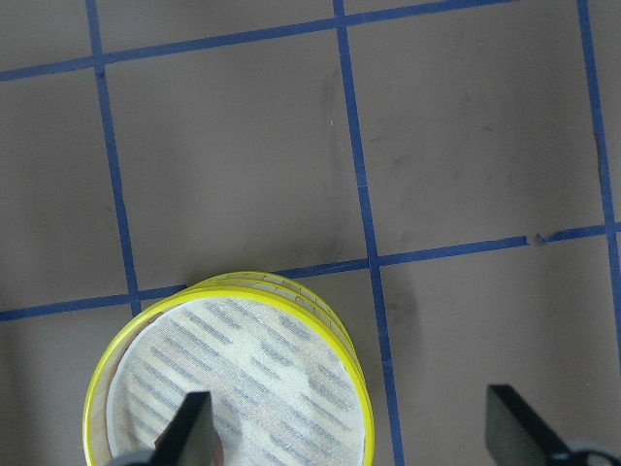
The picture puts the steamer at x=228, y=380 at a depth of 371 millimetres.
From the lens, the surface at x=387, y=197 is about 448 millimetres away.
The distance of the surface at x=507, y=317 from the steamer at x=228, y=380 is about 280 millimetres.
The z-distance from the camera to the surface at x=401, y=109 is 443 millimetres.
